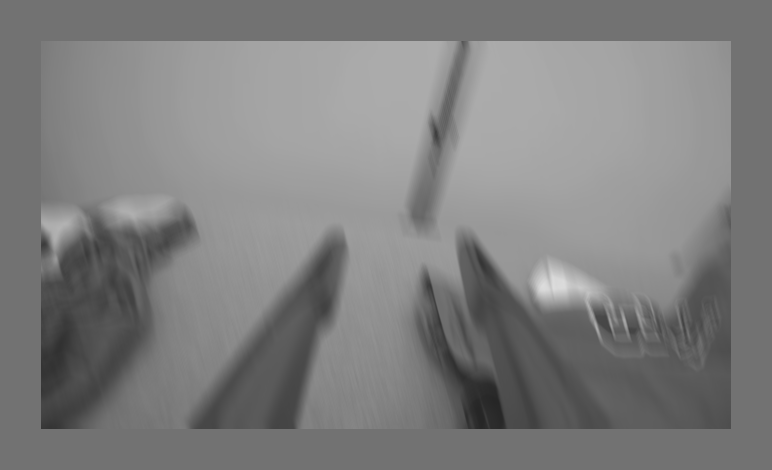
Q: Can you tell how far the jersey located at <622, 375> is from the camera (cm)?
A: approx. 18.2 cm
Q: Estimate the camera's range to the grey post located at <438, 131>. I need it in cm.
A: approx. 65.2 cm
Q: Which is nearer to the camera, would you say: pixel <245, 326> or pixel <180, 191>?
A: pixel <245, 326>
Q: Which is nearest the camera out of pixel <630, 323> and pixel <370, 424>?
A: pixel <370, 424>
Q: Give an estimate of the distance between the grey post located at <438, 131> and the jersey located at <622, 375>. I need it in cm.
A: approx. 58.3 cm
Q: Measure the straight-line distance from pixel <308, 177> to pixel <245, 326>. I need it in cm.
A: approx. 51.7 cm
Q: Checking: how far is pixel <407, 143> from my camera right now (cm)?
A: approx. 66.0 cm
